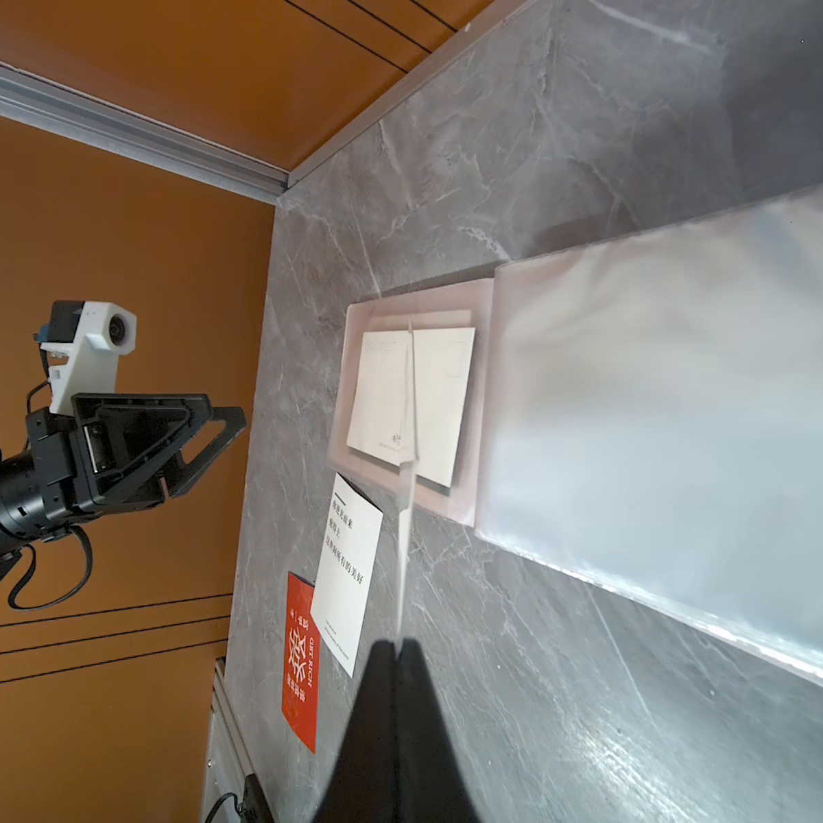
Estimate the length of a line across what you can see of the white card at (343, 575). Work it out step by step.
True size ≈ 14.4 cm
Endpoints: (329, 650), (359, 493)
Size in pixels = sqrt((359 - 329)^2 + (650 - 493)^2) = 160 px
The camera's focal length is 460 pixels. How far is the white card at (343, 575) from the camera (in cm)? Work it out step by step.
Distance from the camera = focal length * true size / size in pixels = 460 * 14.4 / 160 = 41.4 cm
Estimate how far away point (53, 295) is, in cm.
59.3
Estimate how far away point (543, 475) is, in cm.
22.8
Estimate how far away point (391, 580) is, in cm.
36.8
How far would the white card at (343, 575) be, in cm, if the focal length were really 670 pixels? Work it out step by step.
Distance from the camera = focal length * true size / size in pixels = 670 * 14.4 / 160 = 60.3 cm
